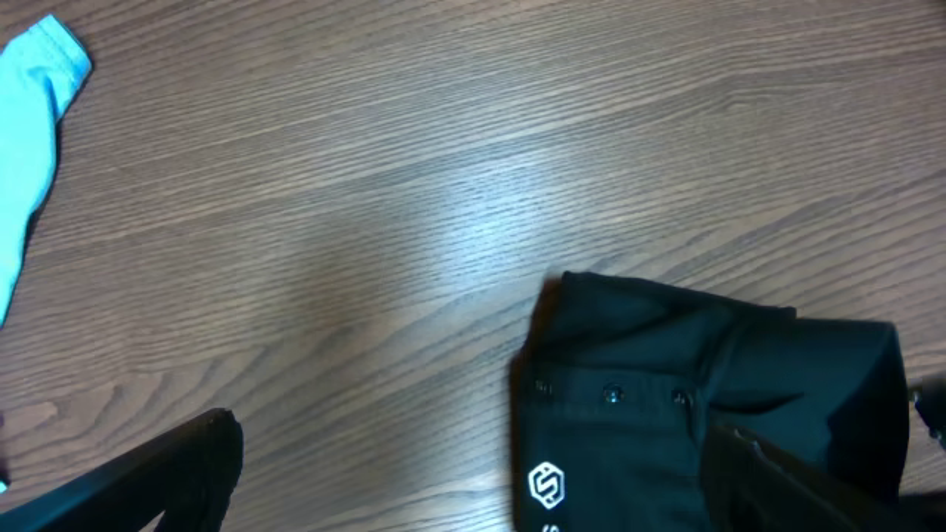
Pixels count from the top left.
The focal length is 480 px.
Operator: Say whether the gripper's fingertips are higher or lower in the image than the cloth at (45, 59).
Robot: lower
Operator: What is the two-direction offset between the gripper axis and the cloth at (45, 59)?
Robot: 10.0 inches left, 2.3 inches up
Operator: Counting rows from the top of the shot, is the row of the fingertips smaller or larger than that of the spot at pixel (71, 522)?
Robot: smaller
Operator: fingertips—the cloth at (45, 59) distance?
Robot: 13.8 inches
